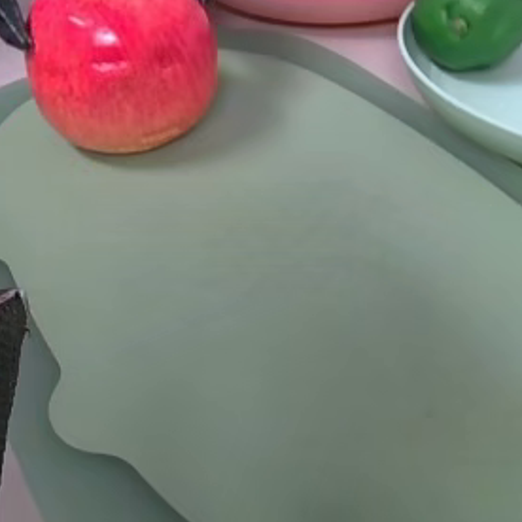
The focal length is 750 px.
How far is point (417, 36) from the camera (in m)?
0.348
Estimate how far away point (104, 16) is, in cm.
27.8
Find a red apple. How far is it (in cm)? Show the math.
Position in the image: (123, 59)
Opposite edges: (31, 52), (216, 52)
Size in the image = 216 - 31 = 185 px
True size ≈ 7.4 cm
Distance = focal length · true size / size in the image = 750 · 7.4 / 185 = 30.0 cm
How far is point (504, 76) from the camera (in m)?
0.340
